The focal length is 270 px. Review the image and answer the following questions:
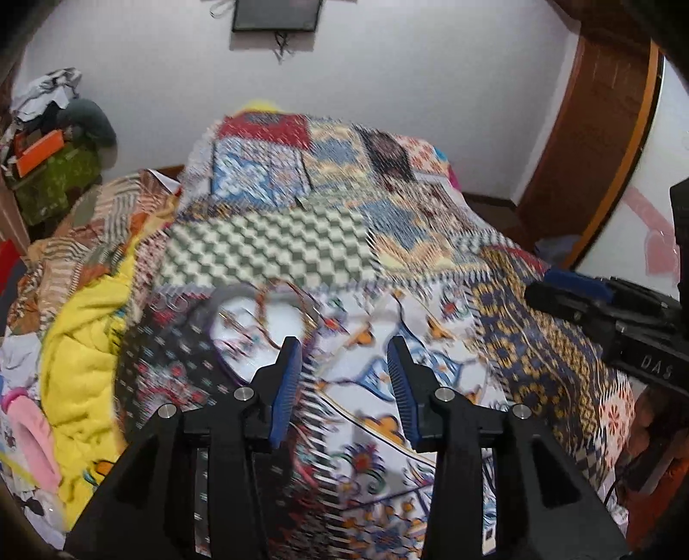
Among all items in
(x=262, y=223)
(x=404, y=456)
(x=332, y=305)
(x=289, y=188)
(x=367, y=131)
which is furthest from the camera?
(x=367, y=131)

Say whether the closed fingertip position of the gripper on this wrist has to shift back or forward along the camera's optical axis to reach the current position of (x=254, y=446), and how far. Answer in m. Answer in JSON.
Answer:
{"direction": "back", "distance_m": 0.072}

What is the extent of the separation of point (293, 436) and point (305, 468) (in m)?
0.026

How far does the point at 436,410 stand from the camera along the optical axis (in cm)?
7.2

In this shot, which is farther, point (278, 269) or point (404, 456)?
point (278, 269)

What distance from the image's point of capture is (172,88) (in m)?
0.852

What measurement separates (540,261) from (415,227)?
0.232m

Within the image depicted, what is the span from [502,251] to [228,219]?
0.395m

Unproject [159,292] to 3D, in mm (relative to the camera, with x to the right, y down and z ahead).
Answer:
(-192, 16, 223)

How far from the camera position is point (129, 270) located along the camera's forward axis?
365 millimetres

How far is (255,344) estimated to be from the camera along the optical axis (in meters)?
0.202

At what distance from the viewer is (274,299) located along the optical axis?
0.238 metres

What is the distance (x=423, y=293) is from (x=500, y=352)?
0.125 metres

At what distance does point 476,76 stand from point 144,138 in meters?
2.001

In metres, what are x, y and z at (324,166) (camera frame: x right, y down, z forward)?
(-0.048, -0.257, 0.577)

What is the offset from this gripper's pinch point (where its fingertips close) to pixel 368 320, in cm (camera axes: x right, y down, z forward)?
(2.3, 0.8, 13.3)

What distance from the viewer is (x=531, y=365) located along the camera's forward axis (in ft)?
0.795

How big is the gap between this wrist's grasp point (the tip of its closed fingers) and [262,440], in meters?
0.076

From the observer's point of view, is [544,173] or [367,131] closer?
[367,131]

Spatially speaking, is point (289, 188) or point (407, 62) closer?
point (289, 188)

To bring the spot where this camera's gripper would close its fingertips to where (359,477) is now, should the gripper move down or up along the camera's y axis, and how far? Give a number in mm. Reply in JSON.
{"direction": "down", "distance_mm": 109}

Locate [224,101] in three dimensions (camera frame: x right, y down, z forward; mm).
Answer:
(-617, -897, 1025)

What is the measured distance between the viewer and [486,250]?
38.4 cm

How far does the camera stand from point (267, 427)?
0.063 metres

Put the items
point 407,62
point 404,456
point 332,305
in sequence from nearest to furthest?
point 404,456
point 332,305
point 407,62

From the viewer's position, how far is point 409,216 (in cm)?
41.4

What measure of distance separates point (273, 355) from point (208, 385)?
0.220ft
